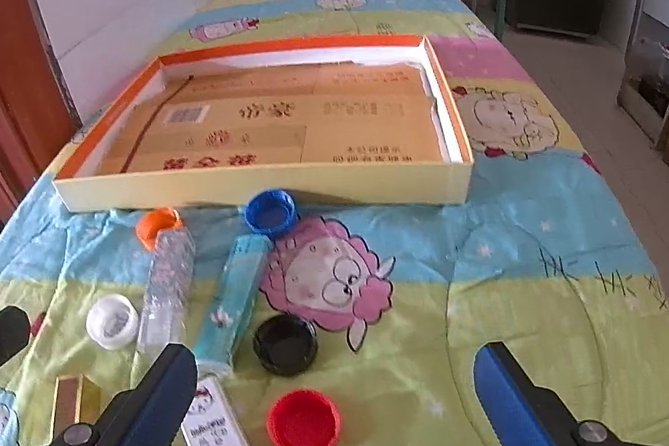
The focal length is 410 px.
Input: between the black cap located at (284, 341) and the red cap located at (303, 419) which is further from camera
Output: The black cap.
